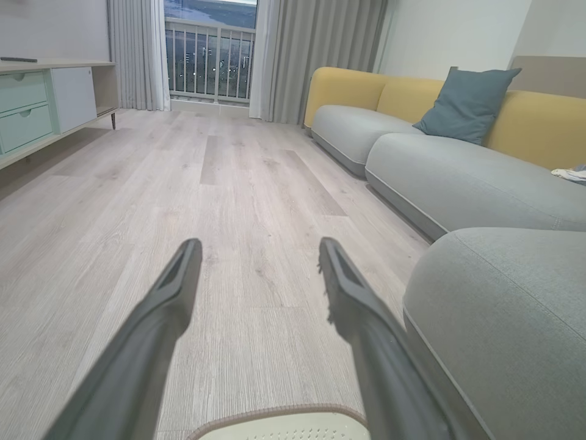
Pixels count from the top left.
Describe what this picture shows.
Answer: Two dark gripper fingers reach out over a pale wood-look floor in a living room, with a yellow and grey sofa on the right, a low cabinet on the left, and curtains and a railing at the far end.
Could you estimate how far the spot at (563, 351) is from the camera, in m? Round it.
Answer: Looking through the camera, the spot at (563, 351) is about 0.4 metres away.
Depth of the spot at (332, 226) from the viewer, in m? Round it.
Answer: From where the picture was taken, the spot at (332, 226) is about 1.3 metres away.
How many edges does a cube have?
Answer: A cube has 12 edges.
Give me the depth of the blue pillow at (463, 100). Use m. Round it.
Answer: The blue pillow at (463, 100) lies at roughly 1.8 metres from the camera.
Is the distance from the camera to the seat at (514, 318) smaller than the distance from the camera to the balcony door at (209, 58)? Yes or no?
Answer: Yes
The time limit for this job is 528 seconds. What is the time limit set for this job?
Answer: The time limit for this job is 528 seconds.
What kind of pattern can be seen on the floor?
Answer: The floor has a pattern of long, pale planks with a wood grain.
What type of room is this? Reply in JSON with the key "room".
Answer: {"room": "living room"}
